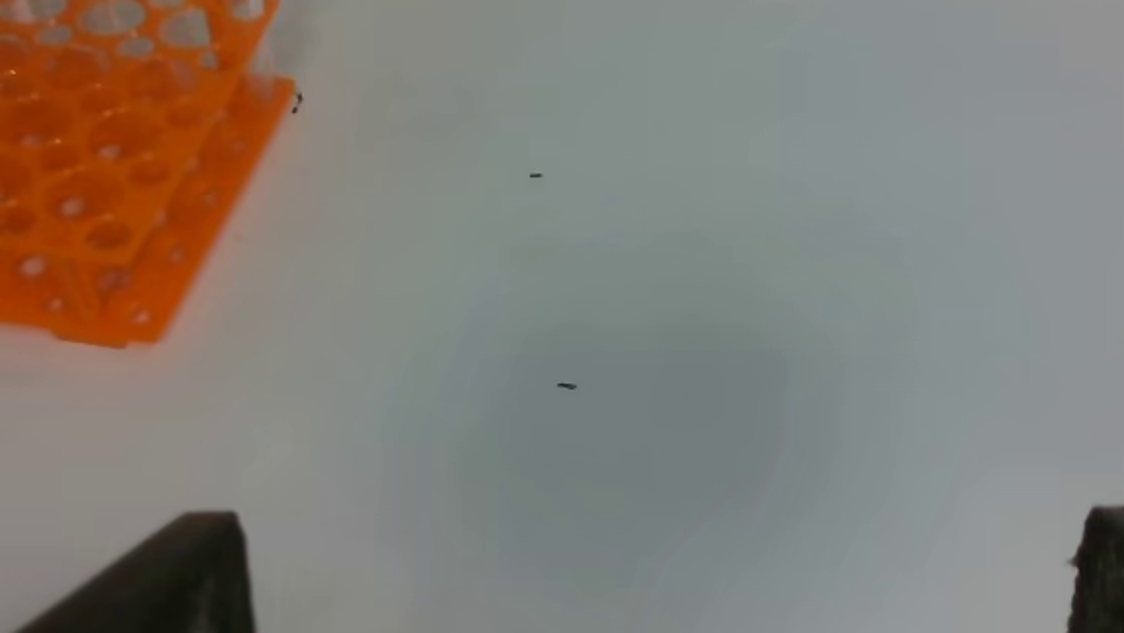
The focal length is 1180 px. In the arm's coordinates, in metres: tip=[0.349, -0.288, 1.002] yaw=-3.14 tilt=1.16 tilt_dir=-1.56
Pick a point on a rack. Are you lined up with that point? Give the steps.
Rack: pixel (96, 172)
Going straight down, the gripper lands: below the image
Gap right in the image ≈ -0.202 m
Gap up in the image ≈ 0.297 m
Image right, in the arm's axes = (cos(yaw), sin(yaw)) = (cos(-3.14), sin(-3.14)) = (-1.000, -0.002)
Image up, in the arm's axes = (-sin(yaw), cos(yaw)) = (0.002, -1.000)
Move = gap right × image right + gap up × image up = -0.202 × (-1.000, -0.002) + 0.297 × (0.002, -1.000) = (0.203, -0.297) m
New position = tip + move = (0.349, -0.288) + (0.203, -0.297) = (0.552, -0.585) m
Length of the move = √(0.203² + (-0.297)²) = 0.360 m
Lined up (within 0.02 m)? 0.360 ≥ 0.02, so no
